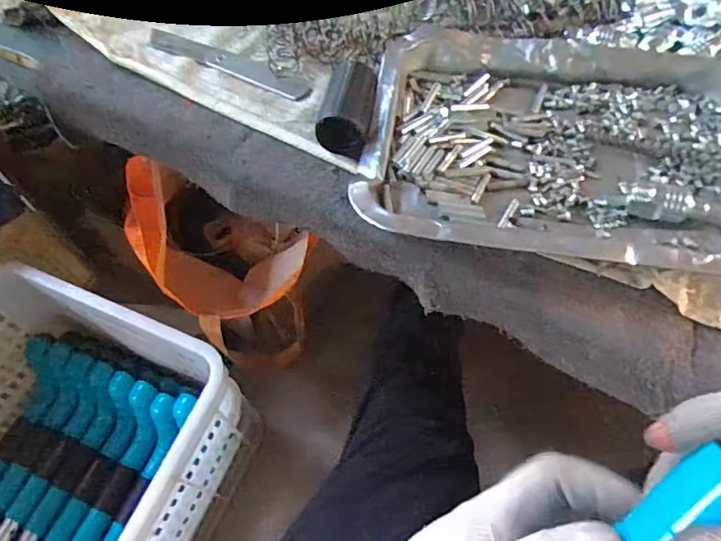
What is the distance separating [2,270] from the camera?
641mm

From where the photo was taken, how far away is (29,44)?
0.43 meters

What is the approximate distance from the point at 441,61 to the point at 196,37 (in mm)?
204

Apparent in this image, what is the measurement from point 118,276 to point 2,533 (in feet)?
1.35

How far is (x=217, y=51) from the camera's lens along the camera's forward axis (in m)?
0.42

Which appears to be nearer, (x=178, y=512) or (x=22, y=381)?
(x=178, y=512)

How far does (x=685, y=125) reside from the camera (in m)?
0.35

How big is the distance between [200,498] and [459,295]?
21.05 inches

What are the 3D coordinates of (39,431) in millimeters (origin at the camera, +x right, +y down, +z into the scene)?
(-460, 230, 742)

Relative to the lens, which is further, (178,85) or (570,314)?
(178,85)

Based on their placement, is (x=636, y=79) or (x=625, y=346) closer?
(x=625, y=346)

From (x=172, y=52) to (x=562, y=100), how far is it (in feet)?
1.00

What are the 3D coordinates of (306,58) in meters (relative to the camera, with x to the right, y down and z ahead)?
(-0.041, -0.164, 0.400)

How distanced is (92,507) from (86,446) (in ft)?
0.28

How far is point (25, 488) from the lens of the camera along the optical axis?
69.8 centimetres

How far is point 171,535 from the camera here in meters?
0.64

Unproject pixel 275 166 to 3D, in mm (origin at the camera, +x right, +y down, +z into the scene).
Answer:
(-59, -72, 360)

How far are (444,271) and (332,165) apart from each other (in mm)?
108

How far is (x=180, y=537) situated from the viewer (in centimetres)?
66.7

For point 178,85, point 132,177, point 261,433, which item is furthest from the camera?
point 261,433

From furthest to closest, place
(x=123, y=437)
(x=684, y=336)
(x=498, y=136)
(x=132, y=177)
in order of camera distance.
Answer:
(x=123, y=437)
(x=132, y=177)
(x=498, y=136)
(x=684, y=336)

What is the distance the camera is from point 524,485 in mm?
227

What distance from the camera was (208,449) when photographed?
2.158 ft
